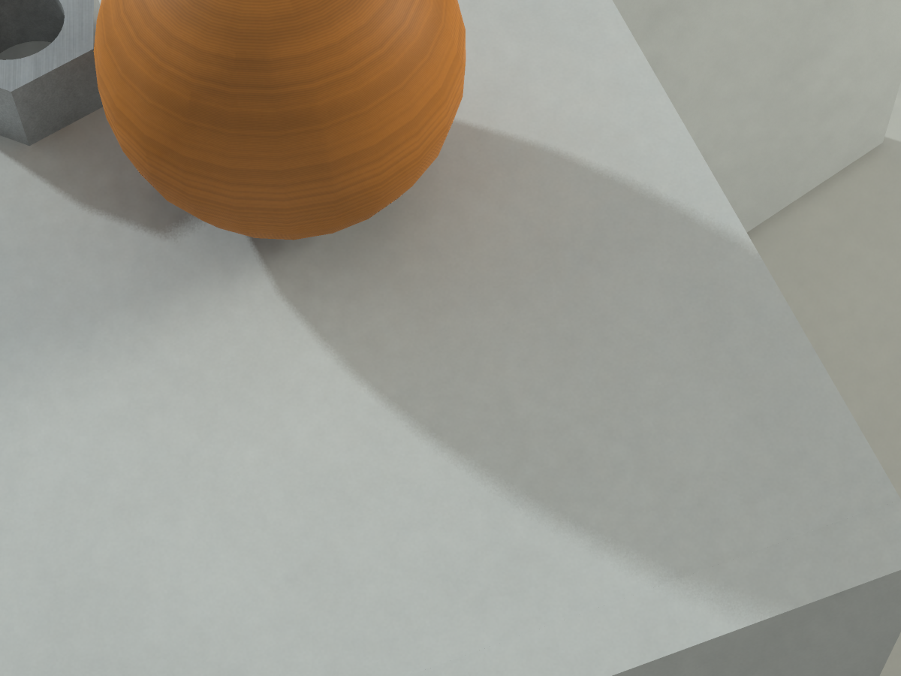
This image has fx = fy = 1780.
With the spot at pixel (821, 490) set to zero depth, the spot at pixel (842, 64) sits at 0.487 m.
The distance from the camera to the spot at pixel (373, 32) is 0.365 m.
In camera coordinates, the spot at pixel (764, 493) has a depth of 0.380 m.
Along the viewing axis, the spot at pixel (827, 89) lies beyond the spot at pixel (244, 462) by 0.491 m.
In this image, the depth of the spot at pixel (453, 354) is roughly 0.400 m.
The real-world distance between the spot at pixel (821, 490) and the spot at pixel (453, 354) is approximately 0.086 m.
